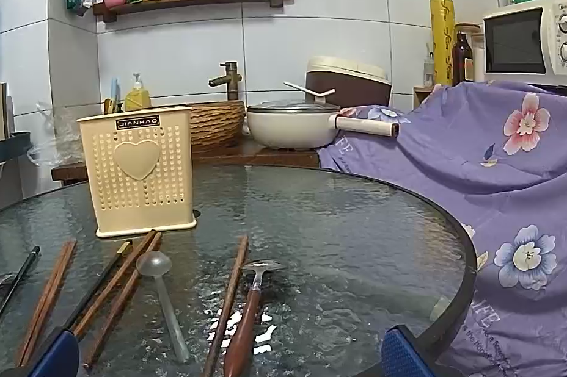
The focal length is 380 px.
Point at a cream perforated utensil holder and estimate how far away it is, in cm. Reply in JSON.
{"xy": [140, 174], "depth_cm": 45.8}
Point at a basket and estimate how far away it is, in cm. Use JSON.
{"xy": [217, 125], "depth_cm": 107.3}
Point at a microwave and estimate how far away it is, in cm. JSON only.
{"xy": [528, 39], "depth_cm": 68.9}
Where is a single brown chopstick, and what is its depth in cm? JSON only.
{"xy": [225, 310], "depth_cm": 29.7}
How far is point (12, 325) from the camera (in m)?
0.28
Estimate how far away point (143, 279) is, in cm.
36.4
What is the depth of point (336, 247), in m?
0.41
